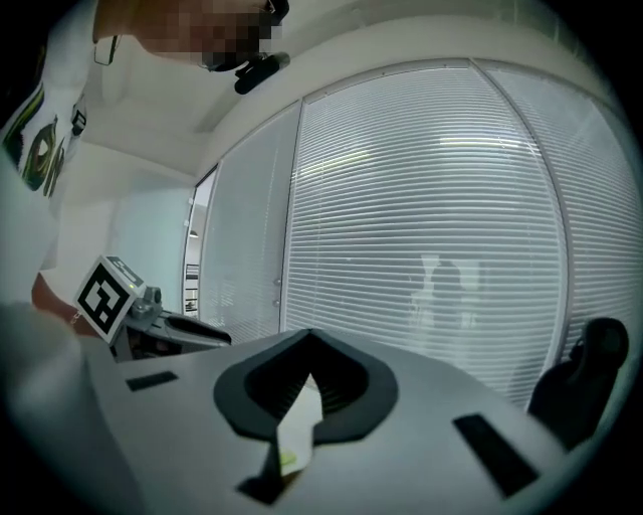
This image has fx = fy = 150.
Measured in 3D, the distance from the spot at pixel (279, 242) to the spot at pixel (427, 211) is 61.6 cm.
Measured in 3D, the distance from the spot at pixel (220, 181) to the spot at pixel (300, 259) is 133.2 cm.
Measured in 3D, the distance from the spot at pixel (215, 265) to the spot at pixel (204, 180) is 151.7 cm.
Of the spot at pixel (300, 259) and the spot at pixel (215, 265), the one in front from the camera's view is the spot at pixel (300, 259).
